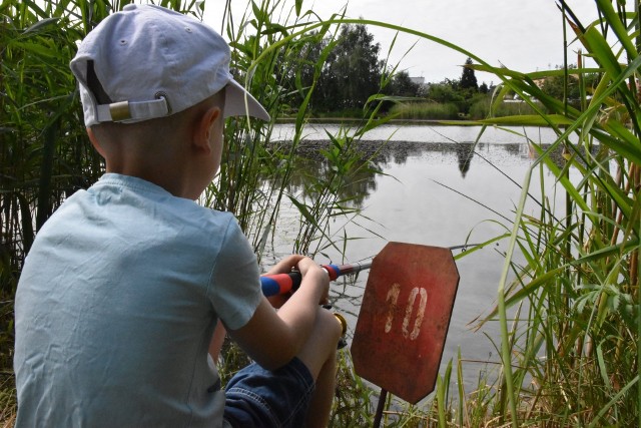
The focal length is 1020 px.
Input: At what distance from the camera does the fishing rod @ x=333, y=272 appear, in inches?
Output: That's 73.7 inches.
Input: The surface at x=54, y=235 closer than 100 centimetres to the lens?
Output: nope
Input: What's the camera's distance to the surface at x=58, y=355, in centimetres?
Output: Maybe 140.3 centimetres.
